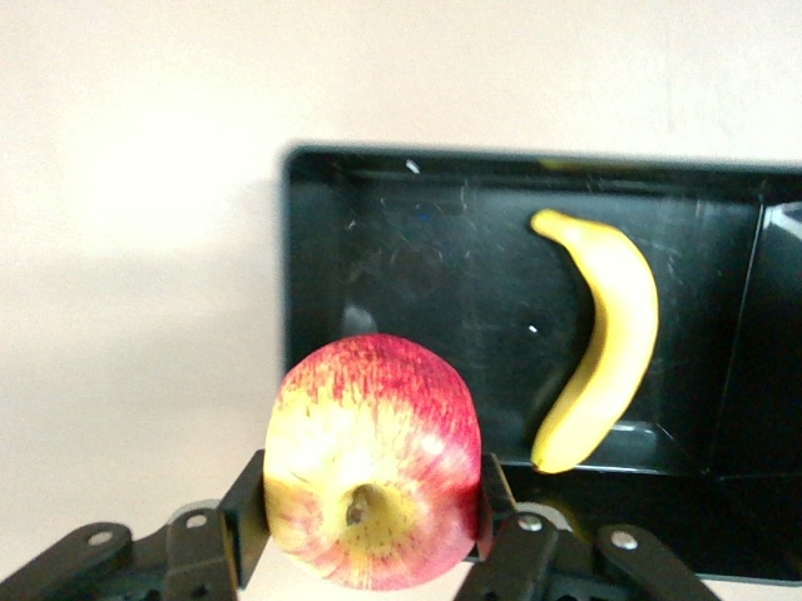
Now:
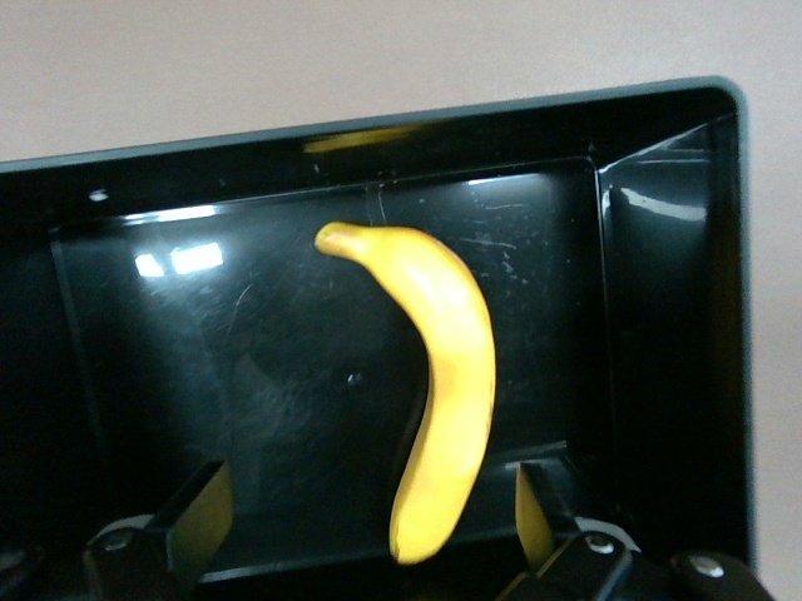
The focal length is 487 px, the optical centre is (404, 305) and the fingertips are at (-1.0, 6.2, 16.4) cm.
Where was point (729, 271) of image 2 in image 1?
out of view
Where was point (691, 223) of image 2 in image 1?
out of view
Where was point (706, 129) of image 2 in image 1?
out of view
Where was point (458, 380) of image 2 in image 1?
[625, 346]
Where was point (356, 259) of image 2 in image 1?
[559, 241]
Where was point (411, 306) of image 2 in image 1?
[600, 285]
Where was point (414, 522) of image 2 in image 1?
[561, 443]
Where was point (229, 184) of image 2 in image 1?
[479, 174]
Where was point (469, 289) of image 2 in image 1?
[647, 281]
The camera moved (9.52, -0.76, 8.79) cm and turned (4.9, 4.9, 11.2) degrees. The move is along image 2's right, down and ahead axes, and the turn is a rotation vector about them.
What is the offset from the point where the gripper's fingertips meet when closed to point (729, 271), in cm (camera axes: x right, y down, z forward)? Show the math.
Match in image 1: out of view, so can't triangulate
Depth ≈ 19.1 cm
Right of the camera ≈ 12.9 cm
Down from the camera ≈ -1.4 cm
Offset = (right, down, depth) − fingertips = (12.9, -1.4, 19.1) − (-1.0, 6.2, 16.4) = (13.9, -7.6, 2.7) cm
Between the fingers? no
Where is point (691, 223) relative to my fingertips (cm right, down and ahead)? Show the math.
Match in image 1: out of view, so can't triangulate
Depth ≈ 20.9 cm
Right of the camera = (x − centre x) × depth / focal length = (691 − 404) × 20.9 / 487 = 12.3 cm
Down from the camera = (y − centre y) × depth / focal length = (223 − 305) × 20.9 / 487 = -3.5 cm
Offset = (right, down, depth) − fingertips = (12.3, -3.5, 20.9) − (-1.0, 6.2, 16.4) = (13.3, -9.7, 4.5) cm
Between the fingers? no
